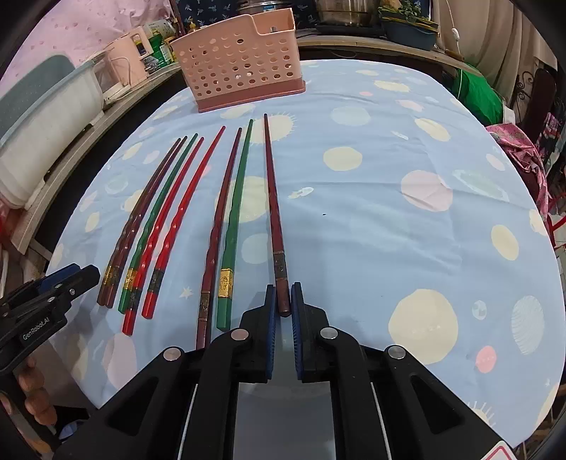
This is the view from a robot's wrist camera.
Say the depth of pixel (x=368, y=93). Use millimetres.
Close to 256mm.

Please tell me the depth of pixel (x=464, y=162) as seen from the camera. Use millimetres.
About 161mm from the camera.

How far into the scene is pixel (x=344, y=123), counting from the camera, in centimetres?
Approximately 21.4cm.

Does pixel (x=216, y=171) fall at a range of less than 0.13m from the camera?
no

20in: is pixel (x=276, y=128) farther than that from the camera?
no

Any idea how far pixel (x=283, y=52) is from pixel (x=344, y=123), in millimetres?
153mm or so.

